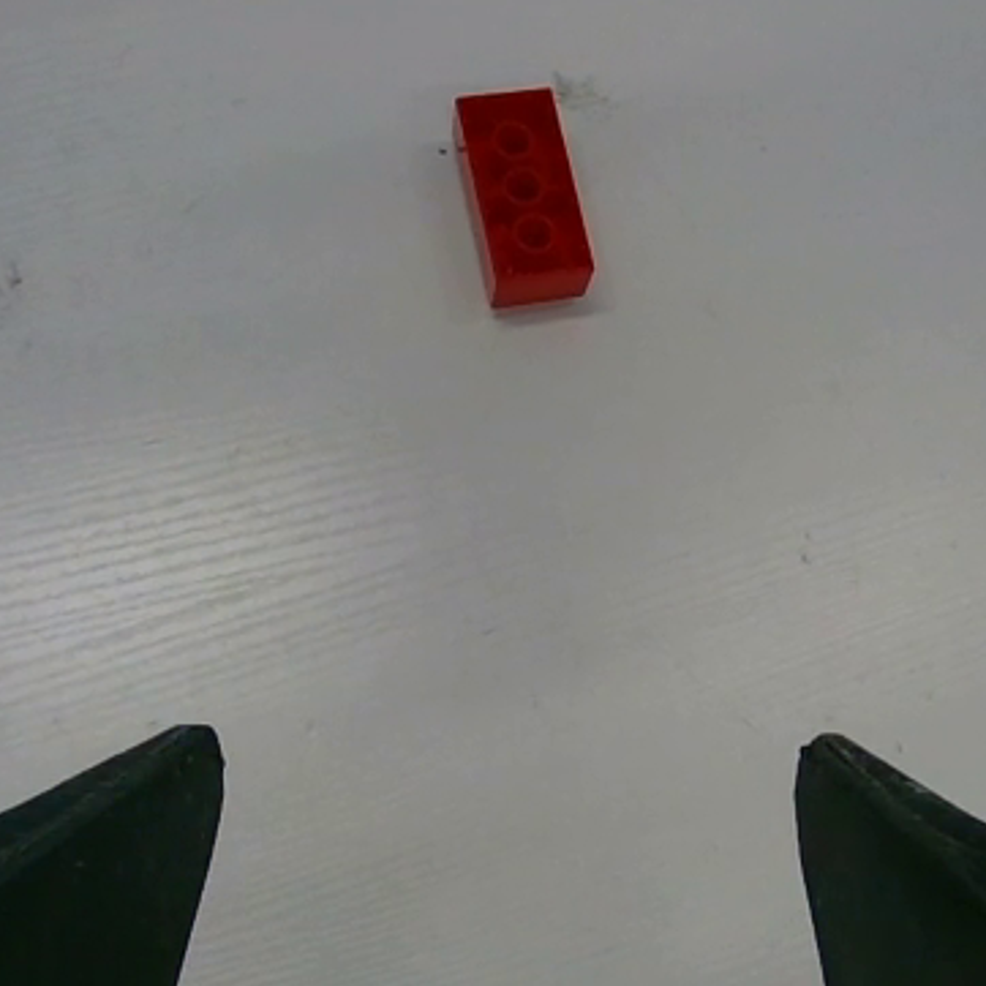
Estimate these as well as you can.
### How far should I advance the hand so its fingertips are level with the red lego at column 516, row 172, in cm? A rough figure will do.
24 cm

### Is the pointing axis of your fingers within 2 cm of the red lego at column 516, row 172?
no

